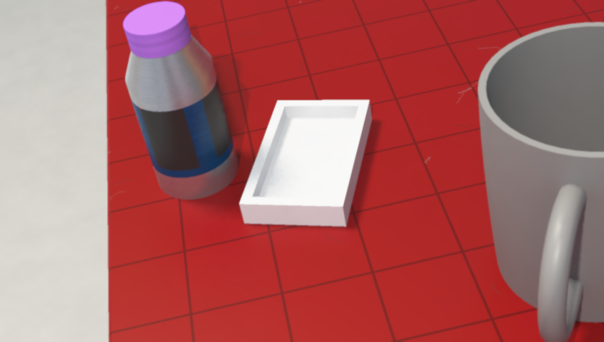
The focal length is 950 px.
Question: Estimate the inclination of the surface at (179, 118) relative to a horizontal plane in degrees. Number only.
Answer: 90

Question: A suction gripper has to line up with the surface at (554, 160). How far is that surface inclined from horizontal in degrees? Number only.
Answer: 89

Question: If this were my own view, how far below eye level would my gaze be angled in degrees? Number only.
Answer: 39

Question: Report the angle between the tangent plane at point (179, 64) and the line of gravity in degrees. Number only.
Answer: 25

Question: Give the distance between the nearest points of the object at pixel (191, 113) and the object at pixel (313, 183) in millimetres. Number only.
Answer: 14

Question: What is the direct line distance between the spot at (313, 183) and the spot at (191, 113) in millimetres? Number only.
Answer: 71

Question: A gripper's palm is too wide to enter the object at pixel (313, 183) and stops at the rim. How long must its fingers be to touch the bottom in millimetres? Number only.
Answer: 8

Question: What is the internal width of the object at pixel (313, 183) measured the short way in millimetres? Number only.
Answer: 41

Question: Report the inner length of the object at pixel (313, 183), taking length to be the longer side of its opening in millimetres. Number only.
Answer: 75

